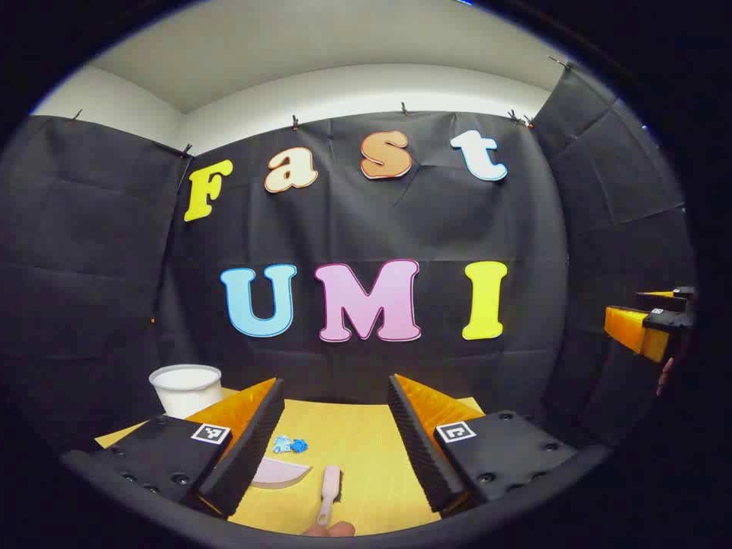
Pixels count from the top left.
**Question:** Looking at this photo, what's the depth of the desktop at (364, 450)?
**Answer:** Approximately 51.9 cm.

**Question:** Camera distance of the surface at (344, 195)?
**Answer:** Approximately 89.2 cm.

**Question:** Along the viewing direction, how far away is the surface at (212, 312)?
**Answer:** Approximately 92.8 cm.

